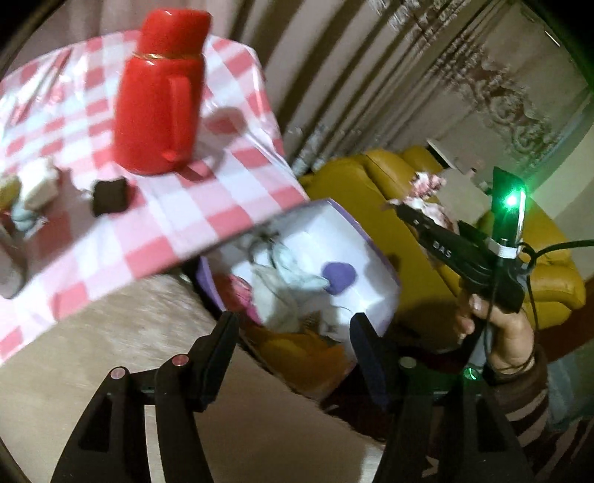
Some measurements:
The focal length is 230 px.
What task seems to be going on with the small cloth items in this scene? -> sorting or putting them in a box
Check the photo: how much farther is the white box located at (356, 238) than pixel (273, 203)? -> 13.1 centimetres.
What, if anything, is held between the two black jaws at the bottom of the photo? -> nothing
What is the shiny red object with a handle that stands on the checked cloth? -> a jug or thermos flask
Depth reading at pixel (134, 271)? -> 19.6 centimetres.
